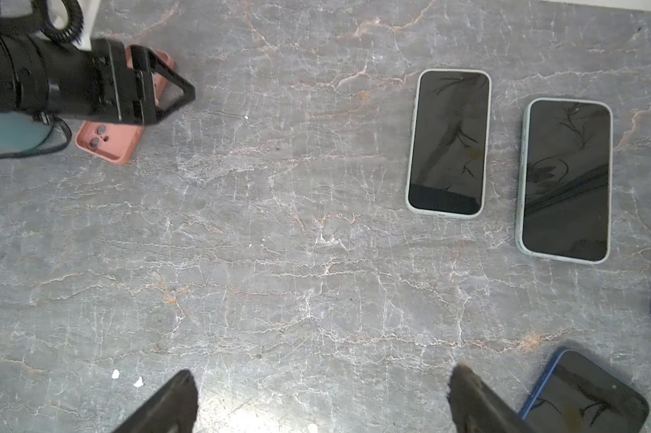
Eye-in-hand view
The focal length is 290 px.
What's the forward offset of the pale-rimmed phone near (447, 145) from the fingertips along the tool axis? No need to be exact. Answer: Approx. 24 centimeters.
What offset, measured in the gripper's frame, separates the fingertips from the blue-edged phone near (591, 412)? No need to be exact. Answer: 23 centimeters right, 15 centimeters down, 8 centimeters forward.
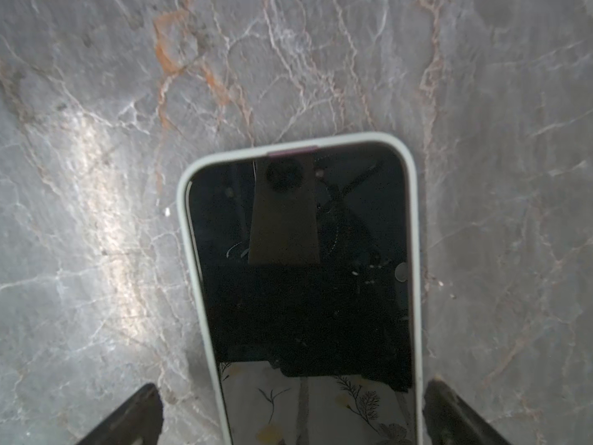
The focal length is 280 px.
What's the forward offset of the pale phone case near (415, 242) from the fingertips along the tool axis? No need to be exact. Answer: Approx. 3 centimeters.
